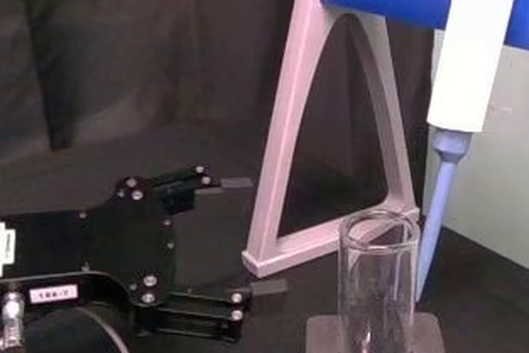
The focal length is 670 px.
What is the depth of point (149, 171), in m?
0.699
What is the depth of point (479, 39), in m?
0.324
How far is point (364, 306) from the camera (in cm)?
13.8
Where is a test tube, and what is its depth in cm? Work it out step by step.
Location: (377, 249)
Edge pixels: (341, 340), (410, 340)
Apparent size = 410 − 341 = 69 px
True size ≈ 1.5 cm
Depth = focal length × true size ÷ apparent size = 670 × 1.5 ÷ 69 = 14.6 cm
